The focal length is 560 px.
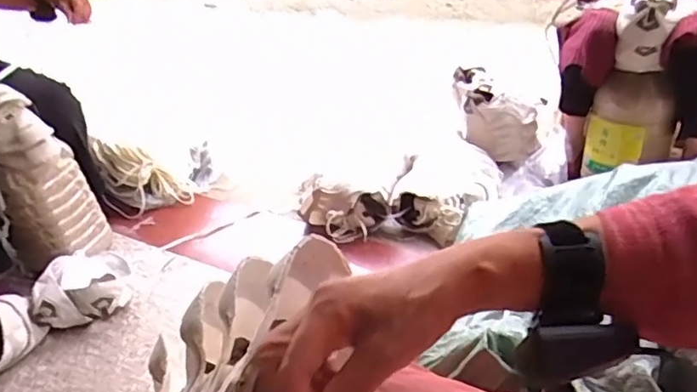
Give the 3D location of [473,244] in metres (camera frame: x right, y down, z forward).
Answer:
(0.074, 0.029, 0.328)

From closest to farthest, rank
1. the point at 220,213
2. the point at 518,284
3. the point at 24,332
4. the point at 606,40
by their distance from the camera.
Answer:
the point at 518,284, the point at 24,332, the point at 606,40, the point at 220,213

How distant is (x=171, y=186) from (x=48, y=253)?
1.154 ft

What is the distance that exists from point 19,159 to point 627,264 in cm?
124.7

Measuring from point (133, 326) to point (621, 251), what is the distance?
112.2 cm

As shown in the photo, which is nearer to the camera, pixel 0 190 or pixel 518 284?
pixel 518 284

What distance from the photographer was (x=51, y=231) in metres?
1.345

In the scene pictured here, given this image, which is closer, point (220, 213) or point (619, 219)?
point (619, 219)

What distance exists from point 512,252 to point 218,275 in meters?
1.100

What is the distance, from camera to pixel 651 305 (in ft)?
1.116

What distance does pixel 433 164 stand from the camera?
55.56 inches

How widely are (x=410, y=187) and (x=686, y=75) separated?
0.684m

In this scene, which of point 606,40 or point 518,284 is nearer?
point 518,284

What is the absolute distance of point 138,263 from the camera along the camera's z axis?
1407mm

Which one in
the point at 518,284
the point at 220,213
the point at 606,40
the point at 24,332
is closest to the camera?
the point at 518,284

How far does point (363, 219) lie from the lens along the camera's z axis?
131.4 cm

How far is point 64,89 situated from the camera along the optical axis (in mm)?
1411

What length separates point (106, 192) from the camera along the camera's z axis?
1.592 meters

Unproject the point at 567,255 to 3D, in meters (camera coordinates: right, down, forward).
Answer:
(0.129, 0.035, 0.323)

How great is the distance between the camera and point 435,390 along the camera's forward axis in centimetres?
45.3

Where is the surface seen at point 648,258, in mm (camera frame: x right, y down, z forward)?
(178, 37, 320)

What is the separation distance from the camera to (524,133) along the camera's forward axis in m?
1.655

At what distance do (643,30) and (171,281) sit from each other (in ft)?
4.050
